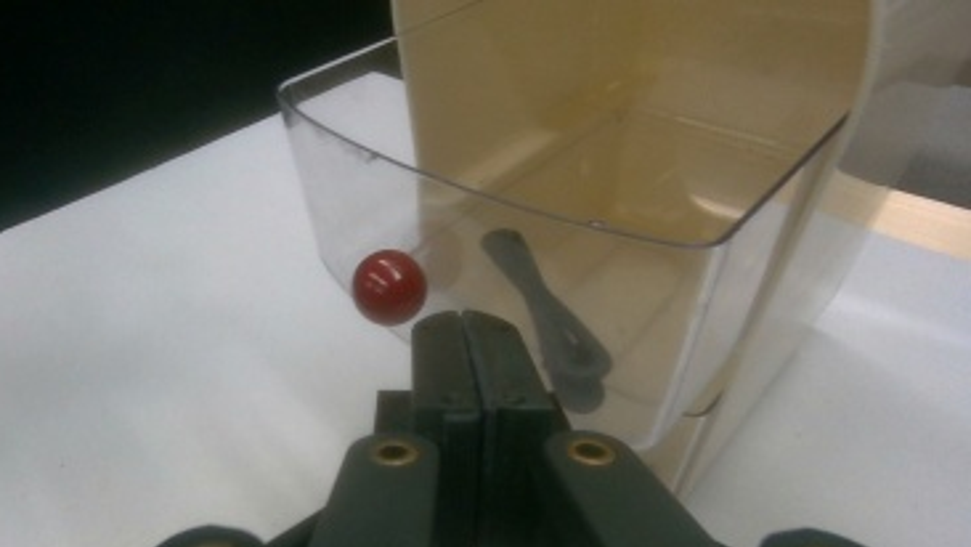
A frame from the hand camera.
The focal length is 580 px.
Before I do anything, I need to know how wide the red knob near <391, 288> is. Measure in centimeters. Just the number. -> 1.6
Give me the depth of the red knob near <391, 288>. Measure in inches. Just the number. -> 4.9
